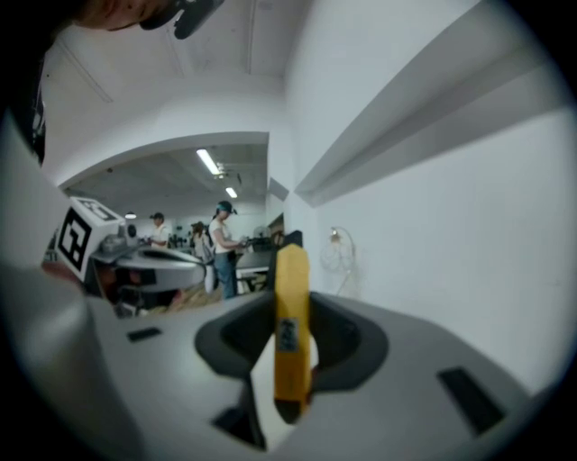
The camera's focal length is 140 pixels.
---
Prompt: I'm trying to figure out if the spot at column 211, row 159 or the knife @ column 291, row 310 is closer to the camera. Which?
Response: Pretty sure it's the knife @ column 291, row 310.

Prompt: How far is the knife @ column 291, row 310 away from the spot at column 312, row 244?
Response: approx 1.03 m

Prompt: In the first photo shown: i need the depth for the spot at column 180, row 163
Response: Maybe 3.06 m.

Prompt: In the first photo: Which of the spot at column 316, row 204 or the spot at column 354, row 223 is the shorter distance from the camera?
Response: It looks like the spot at column 354, row 223 is nearer.

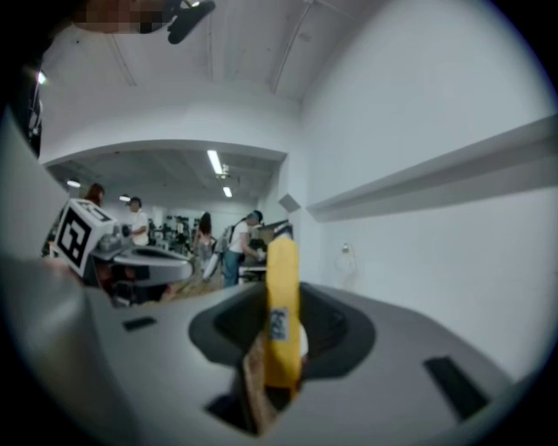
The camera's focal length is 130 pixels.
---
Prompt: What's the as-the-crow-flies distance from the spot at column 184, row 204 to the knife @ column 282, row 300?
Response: It's about 6.88 m.

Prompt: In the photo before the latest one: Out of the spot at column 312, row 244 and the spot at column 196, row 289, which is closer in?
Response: The spot at column 312, row 244.

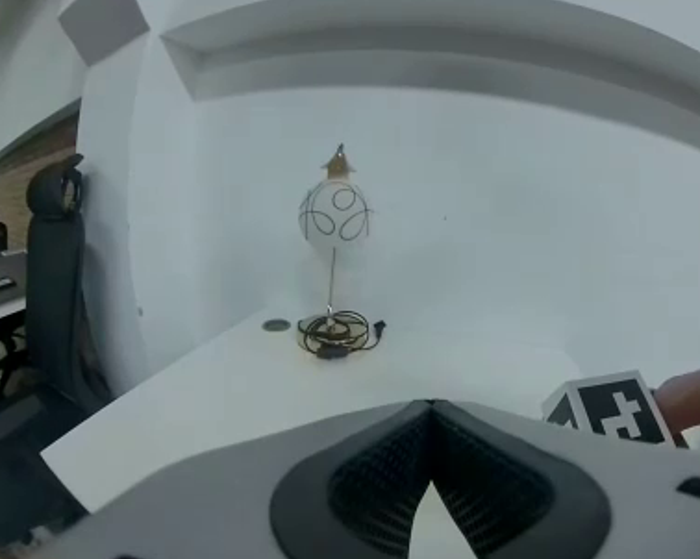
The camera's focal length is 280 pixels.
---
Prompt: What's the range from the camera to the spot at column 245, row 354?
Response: About 0.59 m.

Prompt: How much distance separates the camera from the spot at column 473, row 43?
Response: Depth: 0.46 m.

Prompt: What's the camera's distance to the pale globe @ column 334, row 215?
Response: I'd say 0.46 m.

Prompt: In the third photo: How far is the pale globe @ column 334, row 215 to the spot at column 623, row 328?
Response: approx 0.75 m

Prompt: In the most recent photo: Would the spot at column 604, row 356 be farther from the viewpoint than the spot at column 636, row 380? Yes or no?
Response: Yes

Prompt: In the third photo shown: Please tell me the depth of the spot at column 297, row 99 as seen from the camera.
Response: It's roughly 0.65 m from the lens.

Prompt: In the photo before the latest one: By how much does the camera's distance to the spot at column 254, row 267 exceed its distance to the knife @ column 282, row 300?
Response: It's 1.68 m farther away.

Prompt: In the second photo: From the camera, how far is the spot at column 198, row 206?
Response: The depth is 5.43 m.

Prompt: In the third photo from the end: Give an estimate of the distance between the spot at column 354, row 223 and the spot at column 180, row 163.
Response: ~4.63 m

